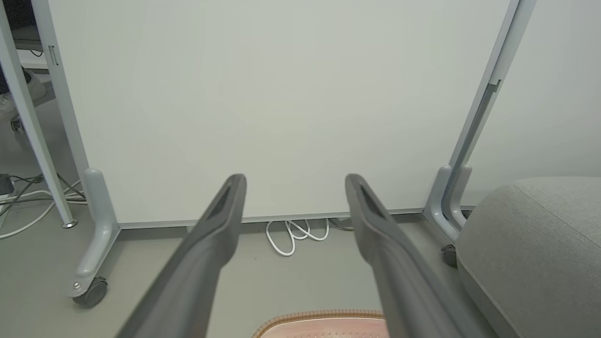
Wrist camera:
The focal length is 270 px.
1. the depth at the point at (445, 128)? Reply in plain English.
It's about 734 millimeters away.
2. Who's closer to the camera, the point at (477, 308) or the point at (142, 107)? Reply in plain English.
That's the point at (142, 107).
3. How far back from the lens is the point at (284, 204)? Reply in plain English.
Its depth is about 762 millimeters.
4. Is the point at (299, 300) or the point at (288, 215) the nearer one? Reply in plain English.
It's the point at (299, 300).
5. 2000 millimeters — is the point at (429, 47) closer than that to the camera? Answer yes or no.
yes
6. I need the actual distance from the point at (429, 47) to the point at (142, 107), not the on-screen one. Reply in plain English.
About 656 millimeters.
